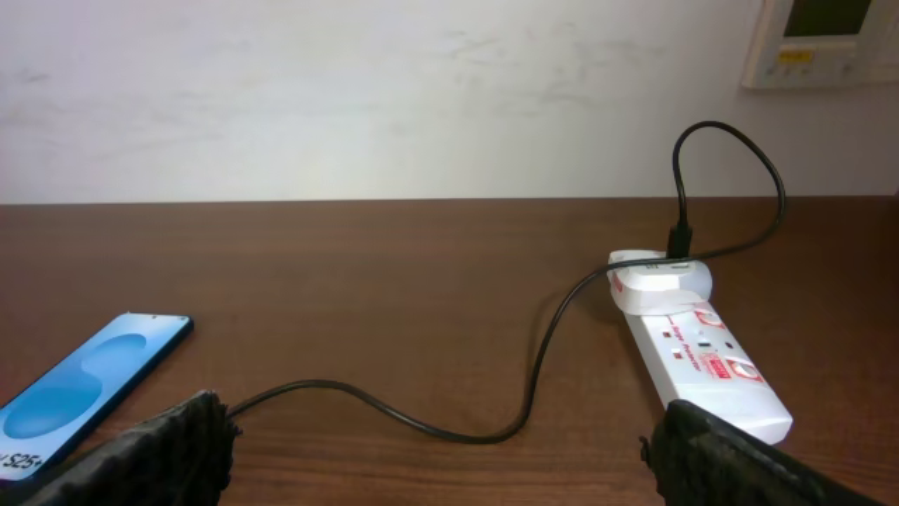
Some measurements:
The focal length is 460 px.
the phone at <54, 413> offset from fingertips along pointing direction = 15.8 cm
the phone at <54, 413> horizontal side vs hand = Left
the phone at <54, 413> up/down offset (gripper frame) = Down: 15.5 cm
